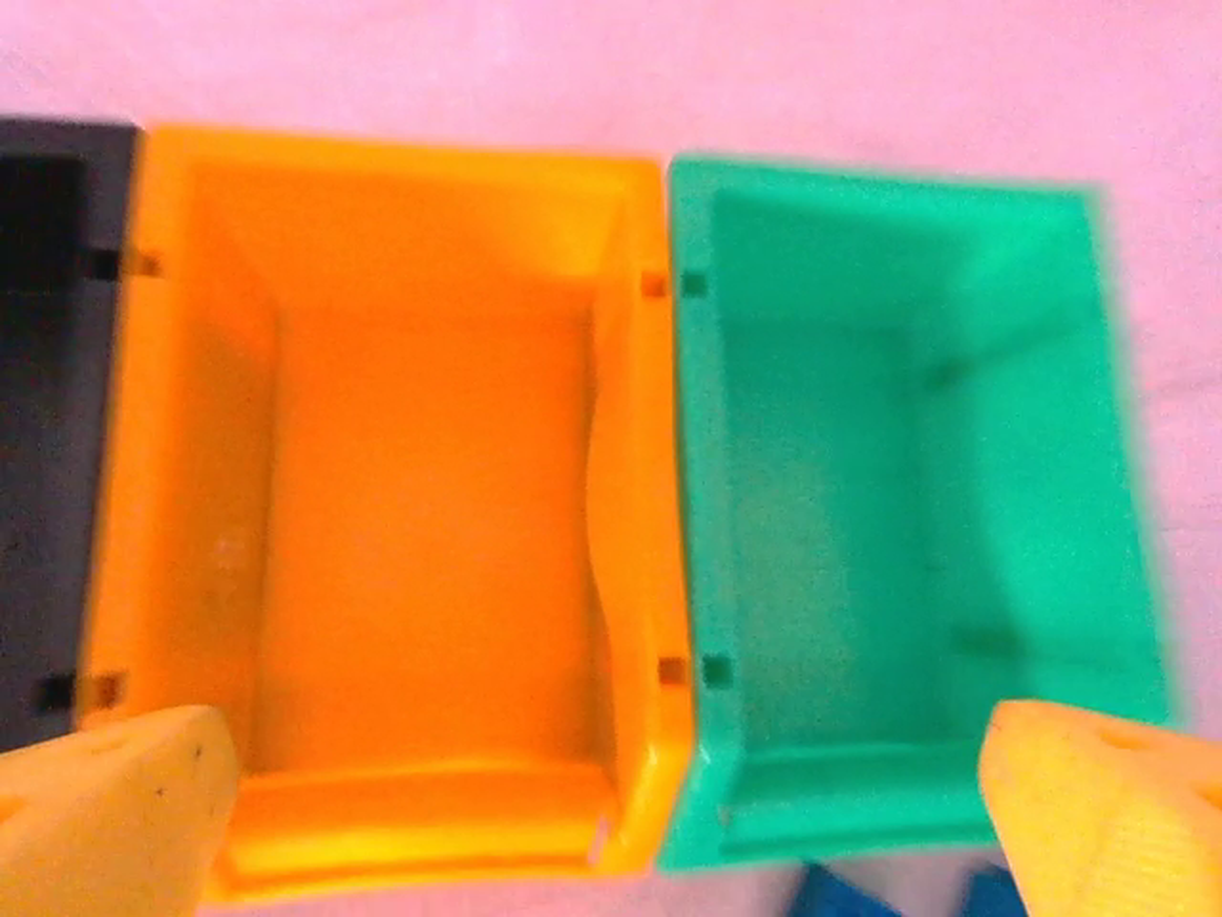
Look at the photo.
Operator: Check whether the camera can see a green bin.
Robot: yes
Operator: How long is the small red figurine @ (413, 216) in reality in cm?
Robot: no small red figurine visible
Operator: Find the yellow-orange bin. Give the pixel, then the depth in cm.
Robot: (422, 518), 23.3cm
